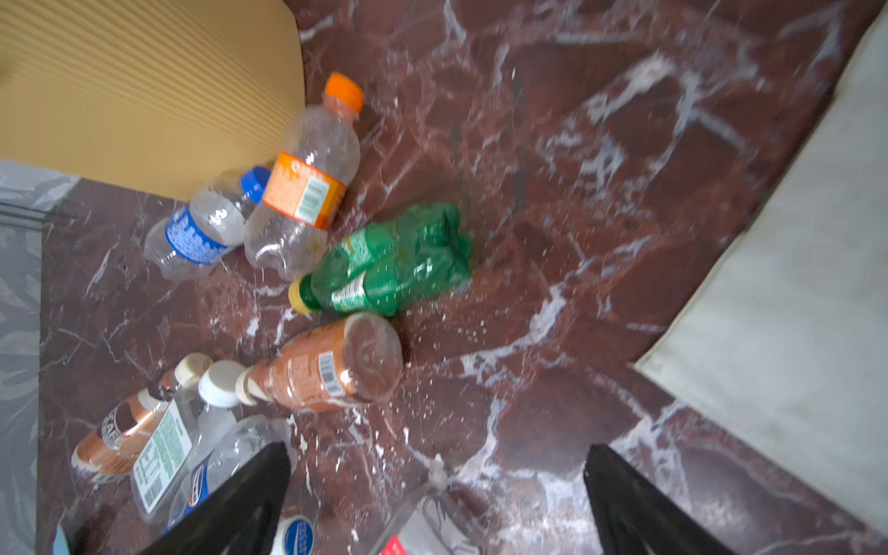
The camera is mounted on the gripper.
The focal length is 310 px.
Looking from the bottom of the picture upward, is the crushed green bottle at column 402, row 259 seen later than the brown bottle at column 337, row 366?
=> yes
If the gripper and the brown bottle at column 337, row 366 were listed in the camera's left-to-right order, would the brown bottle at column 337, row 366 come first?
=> yes
